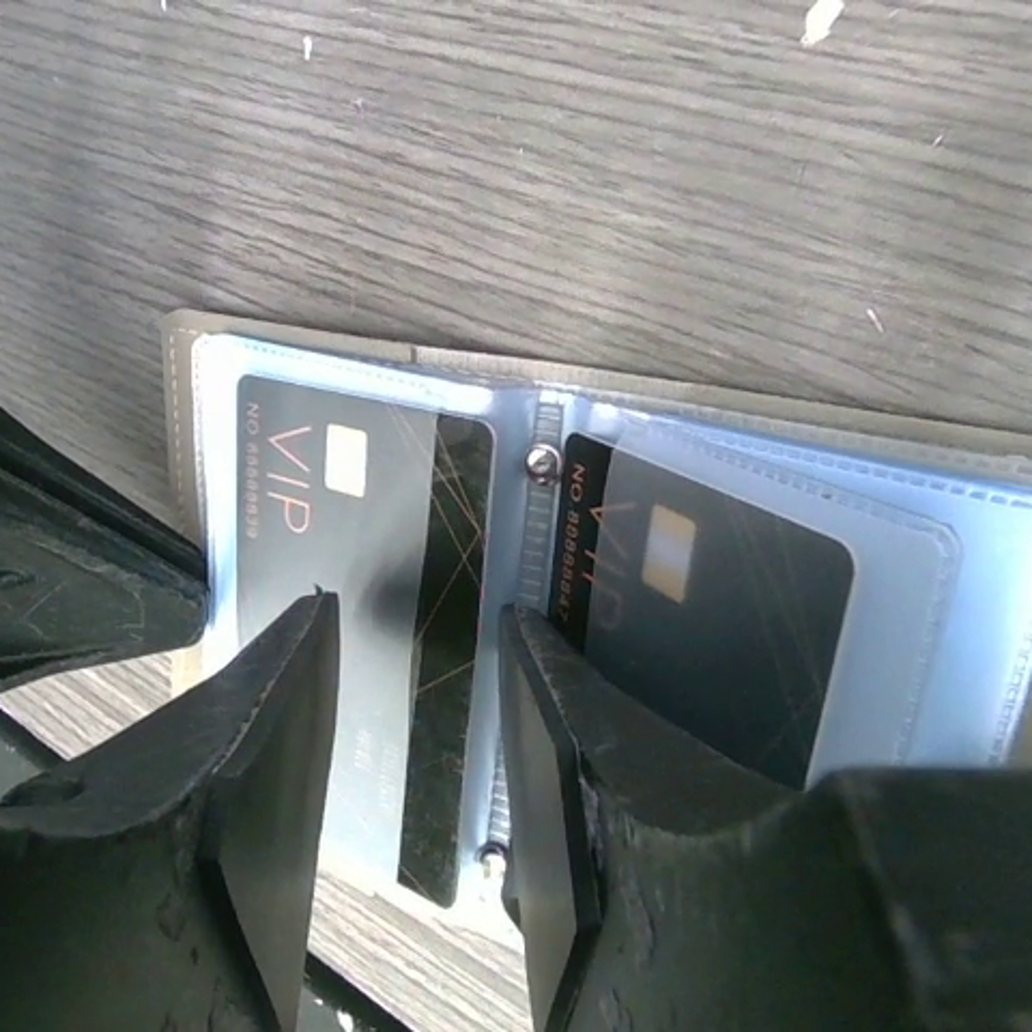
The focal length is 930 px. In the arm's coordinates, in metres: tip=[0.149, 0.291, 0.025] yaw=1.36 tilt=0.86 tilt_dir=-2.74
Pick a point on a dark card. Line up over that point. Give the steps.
Dark card: pixel (699, 590)
Spot straight below the gripper: (422, 618)
Offset right in the picture: about 0.045 m
Offset up in the picture: about 0.013 m
Picture right, in the arm's axes = (cos(yaw), sin(yaw)) = (cos(1.36), sin(1.36)) = (0.209, 0.978)
Picture up, in the arm's axes = (-sin(yaw), cos(yaw)) = (-0.978, 0.209)
Move = offset right * picture right + offset up * picture up = 0.045 * (0.209, 0.978) + 0.013 * (-0.978, 0.209) = (-0.003, 0.047) m
Goal = tip + move = (0.149, 0.291) + (-0.003, 0.047) = (0.146, 0.338) m
Distance to move = sqrt((-0.003)^2 + 0.047^2) = 0.047 m
Lined up before the move (within 0.02 m)? 0.047 >= 0.02, so no
